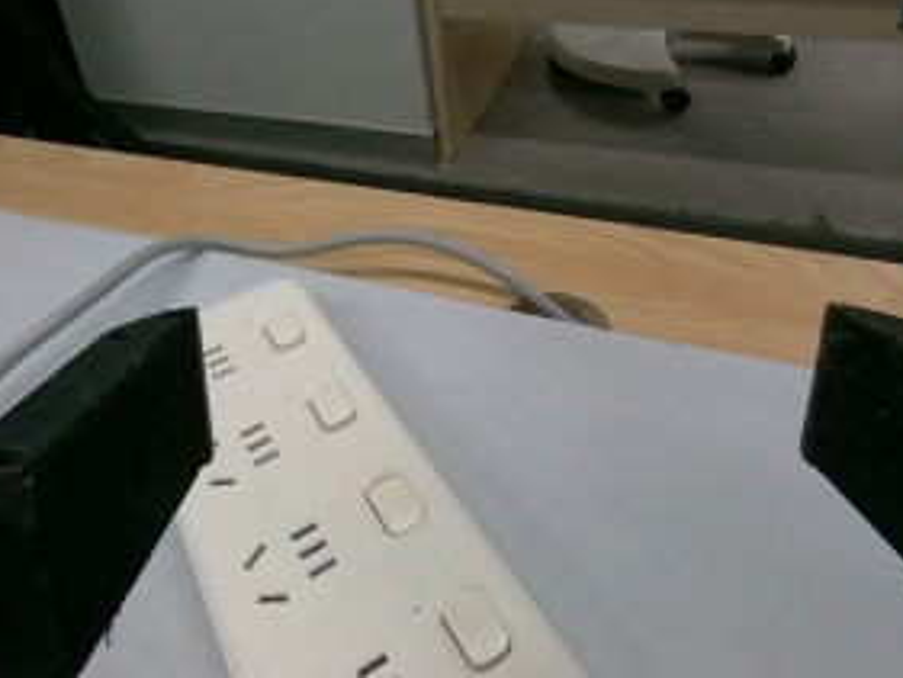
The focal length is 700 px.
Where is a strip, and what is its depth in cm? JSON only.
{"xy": [361, 518], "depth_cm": 19.3}
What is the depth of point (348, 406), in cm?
22.2
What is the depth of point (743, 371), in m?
0.258
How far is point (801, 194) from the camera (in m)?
1.399
